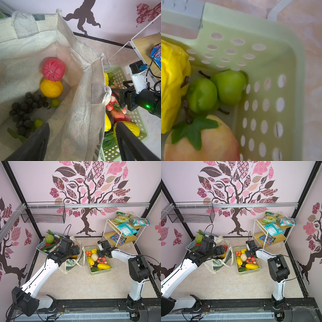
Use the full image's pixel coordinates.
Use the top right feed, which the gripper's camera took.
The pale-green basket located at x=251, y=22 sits 101 mm from the camera.
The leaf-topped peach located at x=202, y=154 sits 106 mm from the camera.
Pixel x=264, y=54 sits 122 mm from the camera.
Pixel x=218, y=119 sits 128 mm from the camera.
